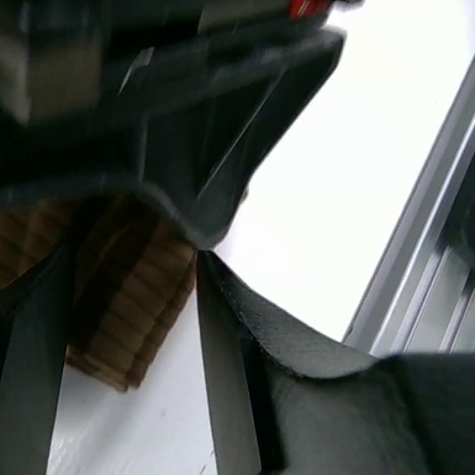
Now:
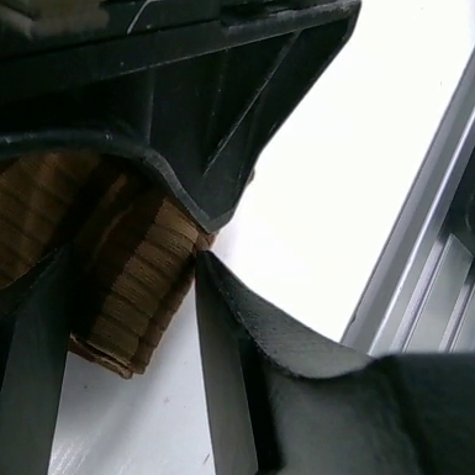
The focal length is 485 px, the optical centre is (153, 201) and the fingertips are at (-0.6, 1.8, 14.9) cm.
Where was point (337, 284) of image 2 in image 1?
[335, 293]
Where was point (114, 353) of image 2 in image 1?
[110, 367]
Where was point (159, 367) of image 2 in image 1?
[154, 380]
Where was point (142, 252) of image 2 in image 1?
[139, 271]
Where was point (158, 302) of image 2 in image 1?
[153, 320]
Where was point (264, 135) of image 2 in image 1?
[255, 159]
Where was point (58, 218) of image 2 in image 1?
[56, 239]
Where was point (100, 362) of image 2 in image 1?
[97, 376]
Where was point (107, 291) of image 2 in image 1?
[106, 309]
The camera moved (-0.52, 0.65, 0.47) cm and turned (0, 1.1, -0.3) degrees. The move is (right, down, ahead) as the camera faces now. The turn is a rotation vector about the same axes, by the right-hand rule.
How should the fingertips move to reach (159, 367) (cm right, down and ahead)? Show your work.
Match in image 1: (154, 380)
Lens distortion: small
With the camera's turn undone = (154, 380) rotated by (0, -1.1, 0.3) degrees = (144, 380)
Disparity in x = 144 - 159 = -15 px
Pixels from centre = 144 - 153 = -9 px
Depth = (focal length · move right - pixels from centre · move ahead) / disparity = (485 · (-0.52) - (-9) · 0.47) / (-15) = (-252.2 - (-4.23)) / (-15) = -247.97 / (-15) = 16.5 cm
Right of the camera = (x - centre x) · depth / focal length = (159 - 153) · 16.5 / 485 = 0.2 cm
Down from the camera = (y - centre y) · depth / focal length = (367 - 201) · 16.5 / 485 = 5.6 cm
From the fingertips = (right, down, depth) - fingertips = (0.2, 5.6, 16.5) - (-0.6, 1.8, 14.9) = (0.8, 3.8, 1.6) cm
Between the fingers? no
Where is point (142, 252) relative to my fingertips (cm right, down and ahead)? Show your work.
Match in image 1: (139, 271)
Lens distortion: small
With the camera's turn undone = (139, 271) rotated by (0, -1.1, 0.3) degrees = (129, 271)
Disparity in y = 271 - 252 = 19 px
Pixels from centre = 271 - 201 = 70 px
Depth = (focal length · move down - pixels from centre · move ahead) / disparity = (485 · 0.65 - 70 · 0.47) / 19 = (315.25 - 32.9) / 19 = 282.35 / 19 = 14.9 cm
Right of the camera = (x - centre x) · depth / focal length = (142 - 153) · 14.9 / 485 = -0.3 cm
Down from the camera = (y - centre y) · depth / focal length = (252 - 201) · 14.9 / 485 = 1.6 cm
From the fingertips = (right, down, depth) - fingertips = (-0.3, 1.6, 14.9) - (-0.6, 1.8, 14.9) = (0.3, -0.2, 0.0) cm
Between the fingers? yes
